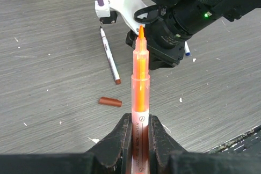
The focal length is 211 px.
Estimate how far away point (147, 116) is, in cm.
12.0
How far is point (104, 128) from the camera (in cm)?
38.4
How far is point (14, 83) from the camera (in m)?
0.372
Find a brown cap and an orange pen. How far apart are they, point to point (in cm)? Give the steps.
Brown cap: pixel (110, 102), depth ≈ 39.3 cm
Orange pen: pixel (141, 78), depth ≈ 10.9 cm
Gap in the image plane ≈ 6.2 cm
Depth gap = 39.3 - 10.9 = 28.4 cm
Straight-line distance = √(gap in the image plane² + depth gap²) = √(6.2² + 28.4²) = 29.1 cm
